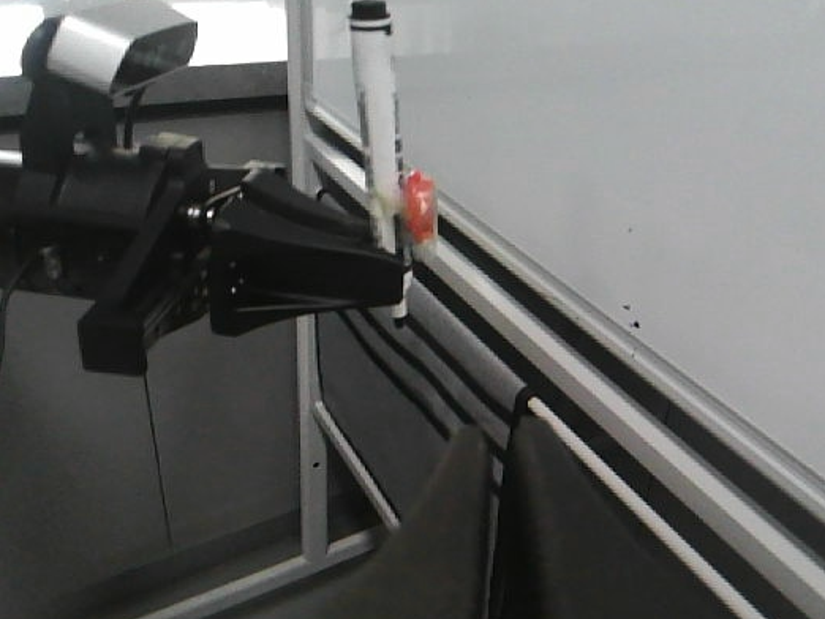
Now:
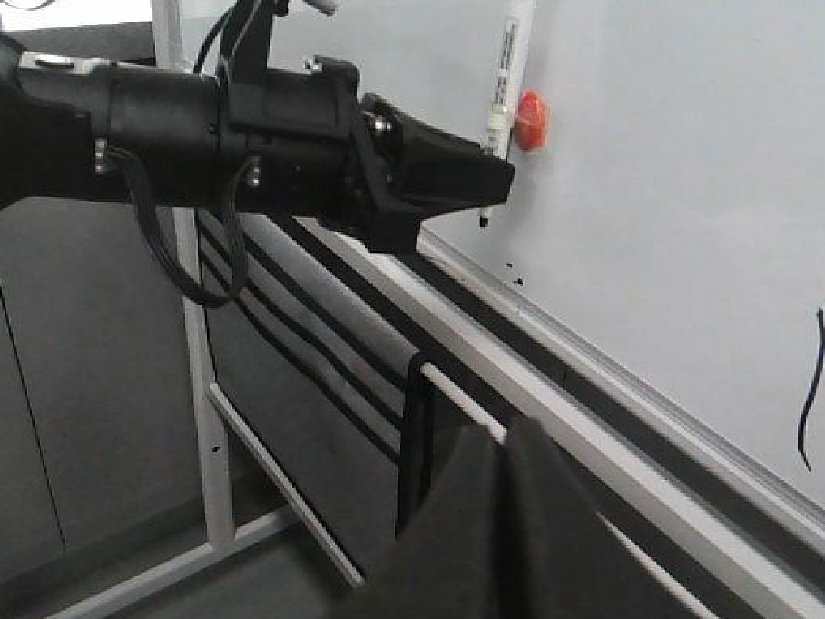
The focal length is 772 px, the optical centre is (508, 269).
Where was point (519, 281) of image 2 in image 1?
[635, 324]
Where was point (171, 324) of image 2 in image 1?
[283, 341]
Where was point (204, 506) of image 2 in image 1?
[301, 519]
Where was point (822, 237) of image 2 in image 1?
out of view
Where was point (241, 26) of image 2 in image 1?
moved
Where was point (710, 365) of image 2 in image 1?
out of view
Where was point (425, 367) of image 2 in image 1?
[532, 401]
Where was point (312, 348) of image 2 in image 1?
[419, 374]
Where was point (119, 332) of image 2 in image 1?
[236, 346]
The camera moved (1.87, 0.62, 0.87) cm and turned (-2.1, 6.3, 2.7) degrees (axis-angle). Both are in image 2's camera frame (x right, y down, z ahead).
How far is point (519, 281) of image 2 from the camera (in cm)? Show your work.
Match in image 1: (635, 324)
Lens distortion: small
Without the rotation = (635, 324) rotated by (2.1, -6.3, -2.7) degrees = (551, 291)
Shift in x = 551 - 519 = 32 px
Pixels from centre = 551 - 508 = 43 px
Depth = (focal length * move right - pixels from centre * move ahead) / shift = (772 * 1.87 - 43 * 0.87) / 32 = (1443.64 - 37.41) / 32 = 1406.23 / 32 = 43.9 cm
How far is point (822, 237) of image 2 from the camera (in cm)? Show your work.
Match in image 1: out of view, so can't triangulate
Depth by eye ≈ 29.5 cm
